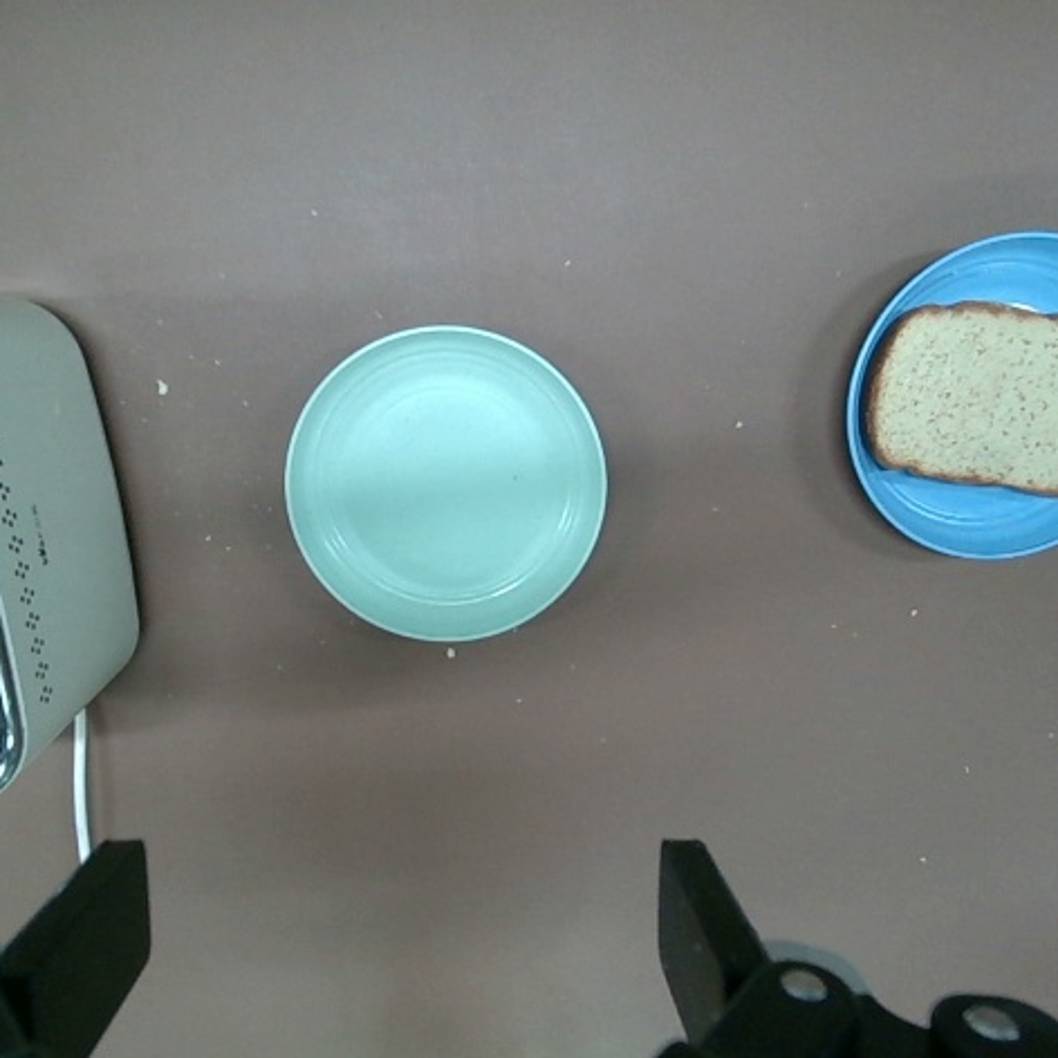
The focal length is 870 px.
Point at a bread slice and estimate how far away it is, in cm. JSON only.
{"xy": [980, 386], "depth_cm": 52.4}
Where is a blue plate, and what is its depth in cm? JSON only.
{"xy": [1041, 272], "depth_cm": 52.3}
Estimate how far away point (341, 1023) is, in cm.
66.6
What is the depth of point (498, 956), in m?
0.650
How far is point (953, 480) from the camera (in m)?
0.547
